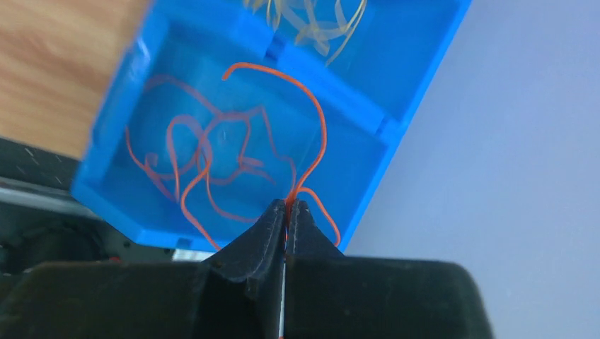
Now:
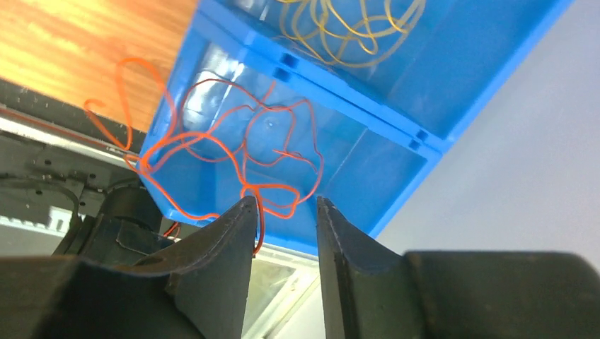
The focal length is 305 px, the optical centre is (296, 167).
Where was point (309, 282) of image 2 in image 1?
hidden
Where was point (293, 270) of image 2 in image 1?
hidden
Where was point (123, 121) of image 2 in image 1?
[38, 141]
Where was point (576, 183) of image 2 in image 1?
[495, 149]
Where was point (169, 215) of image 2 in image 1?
[140, 240]
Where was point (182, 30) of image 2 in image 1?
[122, 27]
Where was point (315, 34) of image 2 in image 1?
hidden
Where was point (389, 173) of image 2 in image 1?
[353, 166]
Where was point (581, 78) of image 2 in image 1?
[472, 73]
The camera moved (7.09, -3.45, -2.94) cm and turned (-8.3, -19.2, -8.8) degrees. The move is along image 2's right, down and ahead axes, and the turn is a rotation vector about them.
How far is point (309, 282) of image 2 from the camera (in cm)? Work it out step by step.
In image 1: hidden, so can't triangulate
Depth by eye ≈ 50.8 cm
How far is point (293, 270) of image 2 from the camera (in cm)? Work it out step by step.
In image 1: hidden, so can't triangulate
Depth by eye ≈ 48.3 cm
